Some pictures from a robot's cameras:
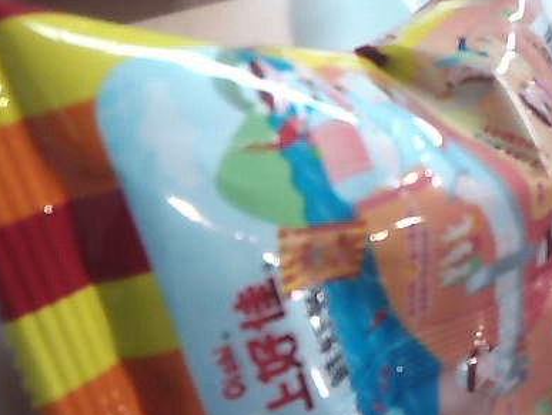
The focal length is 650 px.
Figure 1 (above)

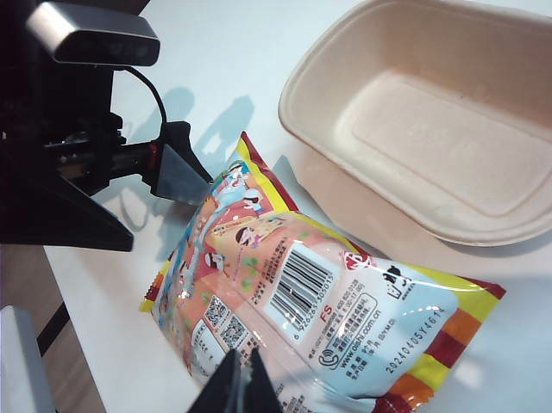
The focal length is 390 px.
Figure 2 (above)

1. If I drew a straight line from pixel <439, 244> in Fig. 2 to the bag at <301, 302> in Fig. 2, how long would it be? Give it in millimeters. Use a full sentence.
distance from pixel <439, 244> in Fig. 2 to the bag at <301, 302> in Fig. 2 is roughly 90 mm
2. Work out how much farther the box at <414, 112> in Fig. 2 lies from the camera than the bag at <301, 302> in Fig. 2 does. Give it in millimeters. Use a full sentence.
The camera's distance to the box at <414, 112> in Fig. 2 is greater than its distance to the bag at <301, 302> in Fig. 2 by 90 mm.
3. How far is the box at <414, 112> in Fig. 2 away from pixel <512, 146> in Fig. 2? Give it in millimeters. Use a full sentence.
A string stretched from the box at <414, 112> in Fig. 2 to pixel <512, 146> in Fig. 2 would measure 65 mm.
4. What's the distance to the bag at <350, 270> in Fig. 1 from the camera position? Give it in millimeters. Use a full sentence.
The bag at <350, 270> in Fig. 1 is at a depth of 86 mm.
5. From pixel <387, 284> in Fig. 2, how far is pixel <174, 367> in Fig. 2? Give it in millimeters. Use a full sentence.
The Euclidean distance from pixel <387, 284> in Fig. 2 to pixel <174, 367> in Fig. 2 measures 188 mm.
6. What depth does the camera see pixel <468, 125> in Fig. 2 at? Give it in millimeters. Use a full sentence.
In camera coordinates, pixel <468, 125> in Fig. 2 has a depth of 227 mm.
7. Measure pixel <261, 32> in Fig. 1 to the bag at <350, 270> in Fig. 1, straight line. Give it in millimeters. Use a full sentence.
The actual distance between pixel <261, 32> in Fig. 1 and the bag at <350, 270> in Fig. 1 is close to 125 mm.
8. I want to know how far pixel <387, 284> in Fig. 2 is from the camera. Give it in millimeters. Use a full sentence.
In camera coordinates, pixel <387, 284> in Fig. 2 has a depth of 148 mm.
